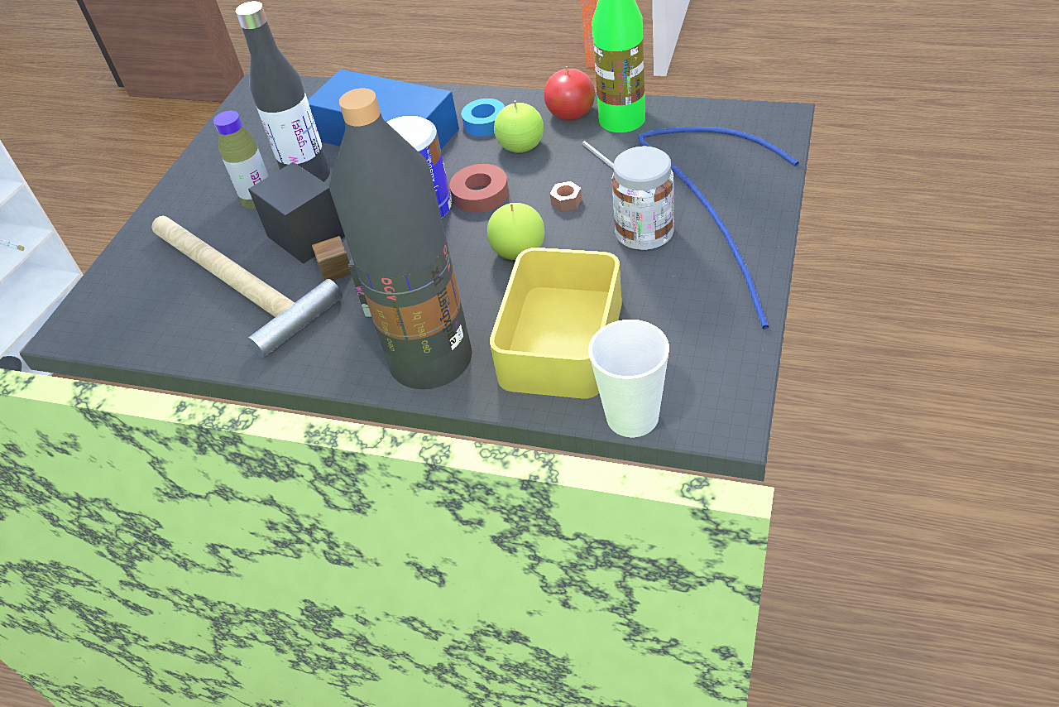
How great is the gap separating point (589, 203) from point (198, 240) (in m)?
0.463

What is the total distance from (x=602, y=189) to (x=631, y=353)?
1.072 ft

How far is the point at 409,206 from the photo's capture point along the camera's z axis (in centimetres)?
82.0

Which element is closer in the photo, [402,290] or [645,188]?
[402,290]

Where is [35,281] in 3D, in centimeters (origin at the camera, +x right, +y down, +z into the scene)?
(-115.9, -16.8, 228.0)

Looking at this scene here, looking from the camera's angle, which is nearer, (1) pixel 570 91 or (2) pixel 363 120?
(2) pixel 363 120

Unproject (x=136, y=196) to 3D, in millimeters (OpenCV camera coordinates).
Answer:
(-1092, -436, 2706)

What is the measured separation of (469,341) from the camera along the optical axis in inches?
39.24

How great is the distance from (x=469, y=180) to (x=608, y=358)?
1.262 feet

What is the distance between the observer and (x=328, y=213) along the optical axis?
112.2 centimetres

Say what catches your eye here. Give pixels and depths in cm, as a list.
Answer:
- bin [554, 320]: 102.1 cm

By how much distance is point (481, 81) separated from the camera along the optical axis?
2.902m

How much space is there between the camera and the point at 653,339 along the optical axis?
0.878 m

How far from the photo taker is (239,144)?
1152 mm

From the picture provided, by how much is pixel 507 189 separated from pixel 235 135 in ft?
1.072

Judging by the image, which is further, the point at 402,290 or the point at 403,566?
the point at 402,290

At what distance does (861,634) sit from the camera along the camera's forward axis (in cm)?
162.5

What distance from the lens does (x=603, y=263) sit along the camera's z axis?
101.1cm
